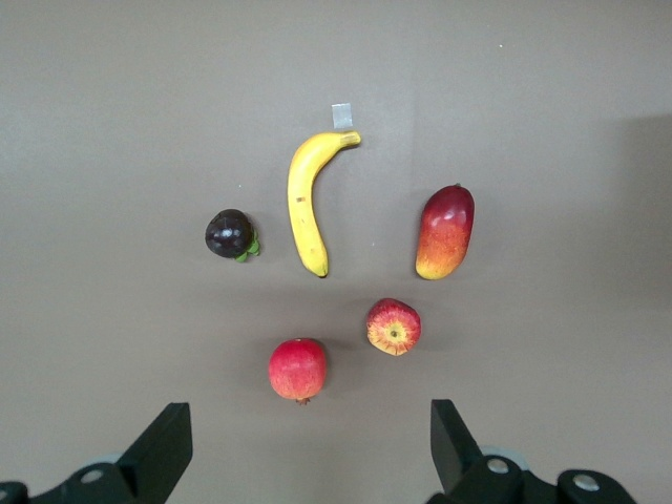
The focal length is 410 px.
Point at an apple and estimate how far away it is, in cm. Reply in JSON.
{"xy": [395, 327], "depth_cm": 49.7}
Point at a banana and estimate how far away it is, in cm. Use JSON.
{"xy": [306, 200], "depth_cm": 50.1}
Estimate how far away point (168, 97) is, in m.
0.53
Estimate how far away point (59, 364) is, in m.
0.59
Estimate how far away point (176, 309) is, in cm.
57.1
